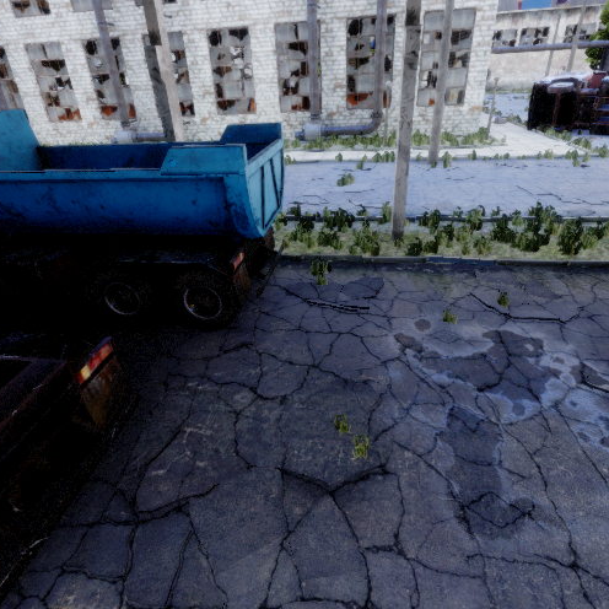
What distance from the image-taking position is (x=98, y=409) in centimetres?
455

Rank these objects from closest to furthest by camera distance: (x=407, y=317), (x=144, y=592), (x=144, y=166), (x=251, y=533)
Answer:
(x=144, y=592) → (x=251, y=533) → (x=407, y=317) → (x=144, y=166)

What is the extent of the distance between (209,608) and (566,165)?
20.2m

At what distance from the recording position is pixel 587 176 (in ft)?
50.4

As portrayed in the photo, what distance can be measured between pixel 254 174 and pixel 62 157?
5.46 meters

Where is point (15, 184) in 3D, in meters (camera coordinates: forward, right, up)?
(6.32, -4.80, 2.00)

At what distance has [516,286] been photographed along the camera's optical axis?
8194 mm

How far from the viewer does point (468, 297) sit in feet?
26.1

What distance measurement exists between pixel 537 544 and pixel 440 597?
1.14 m

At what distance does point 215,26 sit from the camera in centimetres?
2404

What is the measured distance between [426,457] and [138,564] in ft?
10.8

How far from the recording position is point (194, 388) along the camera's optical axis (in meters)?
6.01

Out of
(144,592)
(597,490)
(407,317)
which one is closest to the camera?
(144,592)

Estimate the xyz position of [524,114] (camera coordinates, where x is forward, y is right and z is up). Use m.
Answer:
(33.07, 18.73, 16.21)

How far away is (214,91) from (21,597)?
2858 cm

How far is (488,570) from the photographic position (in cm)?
381

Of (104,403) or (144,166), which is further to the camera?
(144,166)

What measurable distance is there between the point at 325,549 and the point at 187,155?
5.16 m

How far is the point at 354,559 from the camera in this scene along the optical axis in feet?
12.8

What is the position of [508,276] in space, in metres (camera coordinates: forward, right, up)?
(8.50, 4.37, 0.61)

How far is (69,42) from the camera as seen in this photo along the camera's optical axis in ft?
84.3

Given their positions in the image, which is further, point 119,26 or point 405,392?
point 119,26

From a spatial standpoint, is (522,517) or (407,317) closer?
(522,517)
